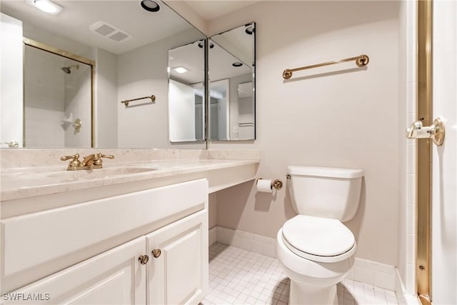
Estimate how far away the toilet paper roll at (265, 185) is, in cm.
162.0
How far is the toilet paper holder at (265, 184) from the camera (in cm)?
165.0
